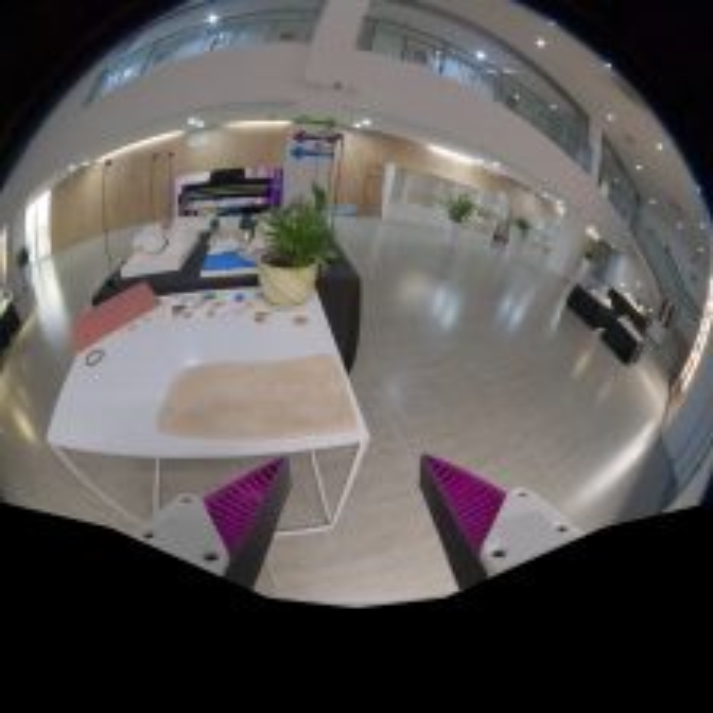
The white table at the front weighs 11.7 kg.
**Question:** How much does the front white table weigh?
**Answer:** 11.7 kg

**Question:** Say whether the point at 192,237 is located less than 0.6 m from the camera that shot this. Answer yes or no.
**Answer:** no

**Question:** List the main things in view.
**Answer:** Tables, potted plants, a beige mat, a reddish sheet, direction arrows, gripper fingers

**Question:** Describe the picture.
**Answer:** A gripper with purple-lined fingers faces a white table with a beige mat, small items and a potted plant in a large, bright lobby.

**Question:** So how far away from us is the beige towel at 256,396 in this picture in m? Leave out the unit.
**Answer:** 0.53

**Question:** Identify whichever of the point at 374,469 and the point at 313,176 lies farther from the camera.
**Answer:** point at 313,176

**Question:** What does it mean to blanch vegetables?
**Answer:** Boil briefly, then cool in ice water

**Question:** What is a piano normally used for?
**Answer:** It is used for playing music.

